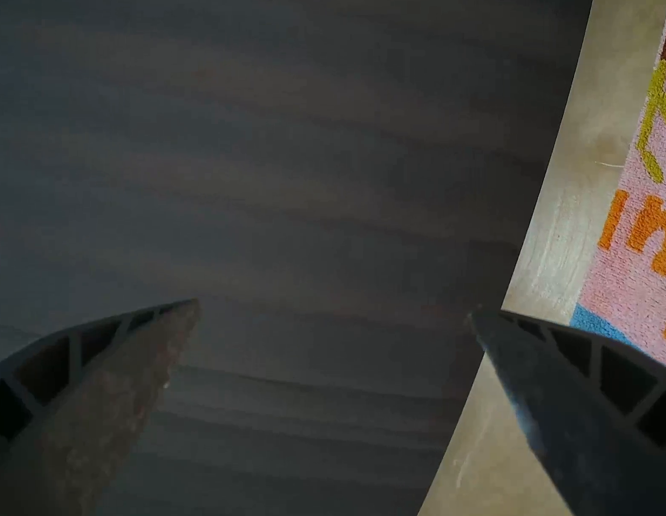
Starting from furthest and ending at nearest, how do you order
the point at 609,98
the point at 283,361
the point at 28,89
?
1. the point at 283,361
2. the point at 28,89
3. the point at 609,98

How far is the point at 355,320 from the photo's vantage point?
41.61 inches

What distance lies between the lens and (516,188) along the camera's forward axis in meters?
0.936

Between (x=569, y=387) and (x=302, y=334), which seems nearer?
(x=569, y=387)

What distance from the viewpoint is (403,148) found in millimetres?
876

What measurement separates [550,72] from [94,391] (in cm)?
100.2

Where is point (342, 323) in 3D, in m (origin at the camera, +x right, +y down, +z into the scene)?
(0.023, 0.166, 1.057)

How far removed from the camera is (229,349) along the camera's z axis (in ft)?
3.510

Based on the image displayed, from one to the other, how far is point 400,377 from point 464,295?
283 millimetres

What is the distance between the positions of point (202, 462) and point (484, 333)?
131.1 cm

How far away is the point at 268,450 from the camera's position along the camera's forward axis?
1.203 meters

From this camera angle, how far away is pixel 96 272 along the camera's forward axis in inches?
38.22

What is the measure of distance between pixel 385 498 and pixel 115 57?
4.664ft

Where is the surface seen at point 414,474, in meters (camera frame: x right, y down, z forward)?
(0.247, 0.663, 1.281)

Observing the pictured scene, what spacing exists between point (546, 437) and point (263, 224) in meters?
0.886

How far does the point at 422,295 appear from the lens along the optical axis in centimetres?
104.1

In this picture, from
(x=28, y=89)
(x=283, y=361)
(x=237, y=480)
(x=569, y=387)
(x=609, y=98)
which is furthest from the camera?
(x=237, y=480)

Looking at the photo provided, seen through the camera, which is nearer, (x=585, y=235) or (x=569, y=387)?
(x=569, y=387)

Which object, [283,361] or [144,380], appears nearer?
[144,380]

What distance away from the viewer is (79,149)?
2.776ft

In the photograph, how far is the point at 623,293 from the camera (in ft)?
0.851

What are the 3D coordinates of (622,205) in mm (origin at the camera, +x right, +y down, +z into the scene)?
(196, -31, 260)

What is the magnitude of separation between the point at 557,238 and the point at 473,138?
0.592 m
